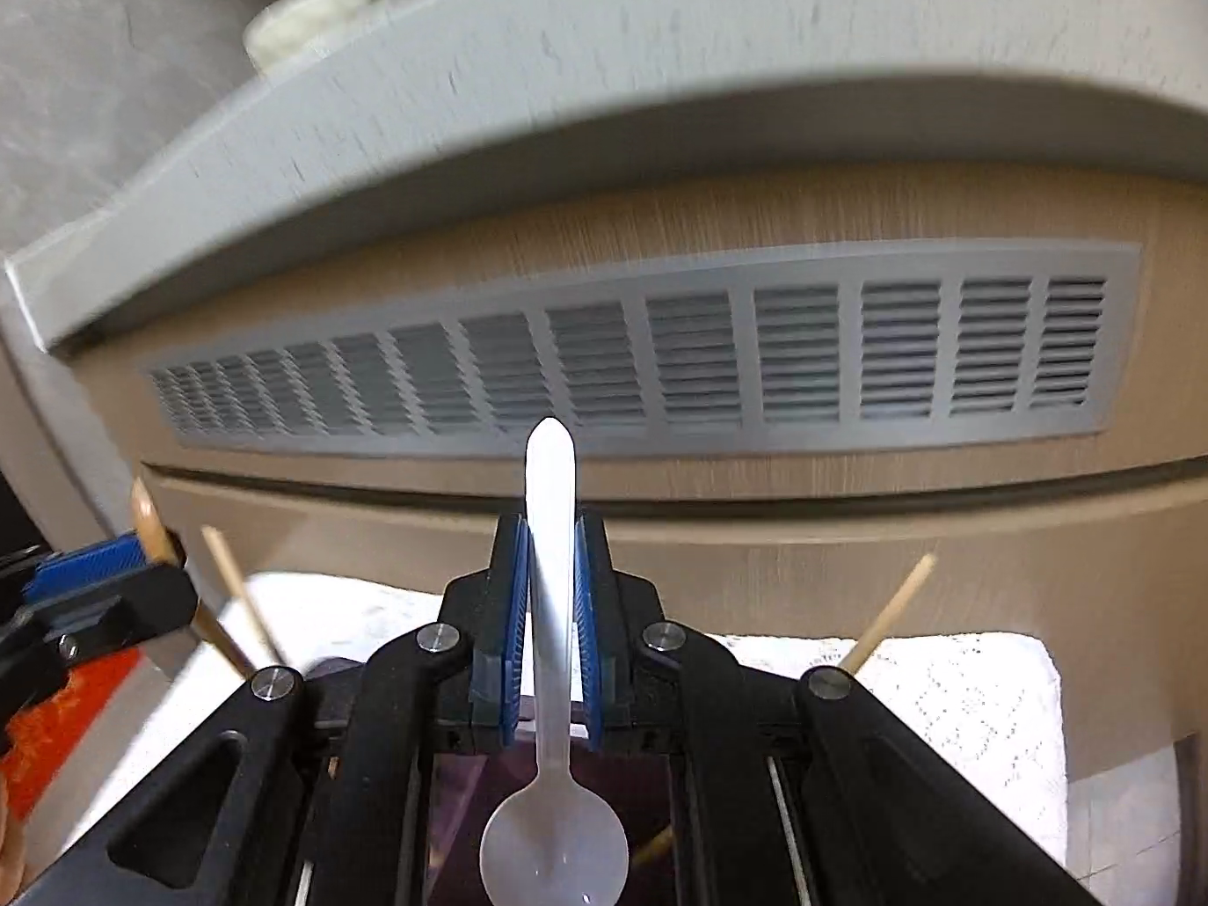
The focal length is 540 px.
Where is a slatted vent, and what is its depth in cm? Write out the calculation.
Location: (693, 328)
Endpoints: (657, 366), (735, 357)
Size in the image = sqrt((735 - 657)**2 + (366 - 357)**2) = 79 px
True size ~ 2.9 cm
Depth = focal length * true size / size in the image = 540 * 2.9 / 79 = 19.8 cm
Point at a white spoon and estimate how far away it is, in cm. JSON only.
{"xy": [551, 843], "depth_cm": 9.9}
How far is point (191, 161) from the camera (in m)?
0.187
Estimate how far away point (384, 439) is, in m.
0.270
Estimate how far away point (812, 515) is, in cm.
22.0
